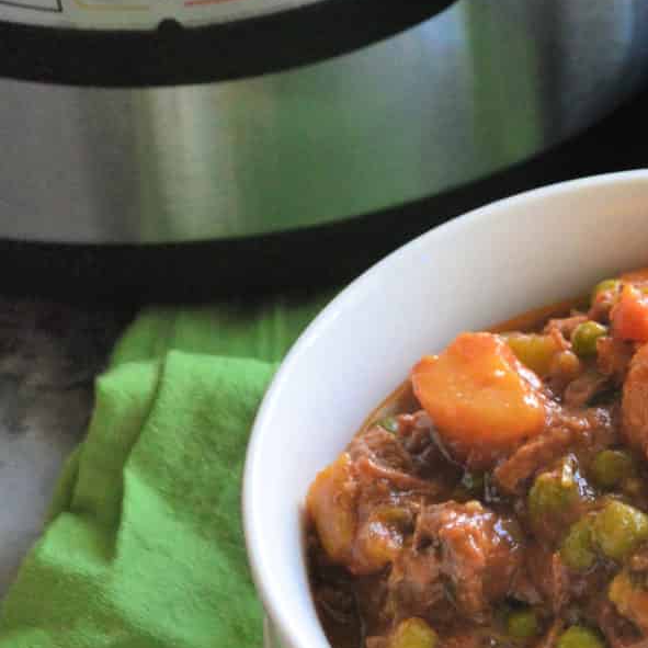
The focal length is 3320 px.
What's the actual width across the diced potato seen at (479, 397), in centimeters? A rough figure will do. 2 centimeters
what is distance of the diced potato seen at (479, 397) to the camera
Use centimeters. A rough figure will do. 56 centimeters
